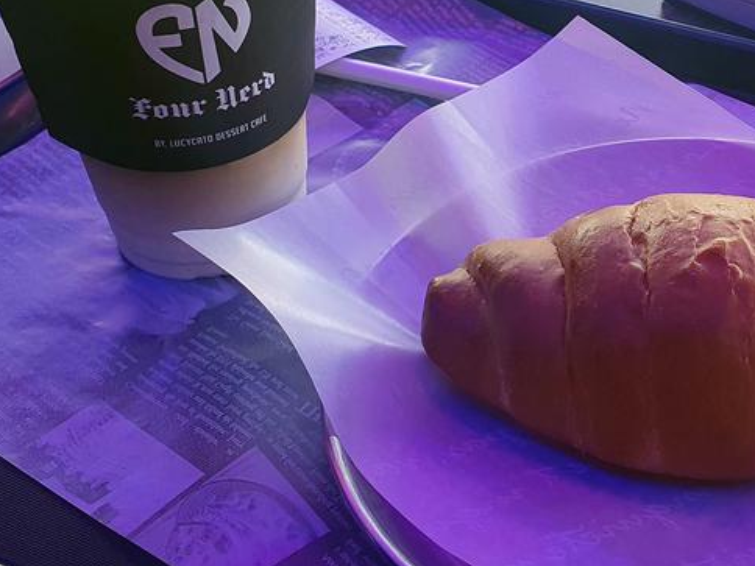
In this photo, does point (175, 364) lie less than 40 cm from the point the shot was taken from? no
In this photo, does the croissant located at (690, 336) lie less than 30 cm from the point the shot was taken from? no
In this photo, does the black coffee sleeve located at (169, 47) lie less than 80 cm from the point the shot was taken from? yes
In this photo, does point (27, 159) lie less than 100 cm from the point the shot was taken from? yes
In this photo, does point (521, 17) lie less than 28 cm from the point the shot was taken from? no
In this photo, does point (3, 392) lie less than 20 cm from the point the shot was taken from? no
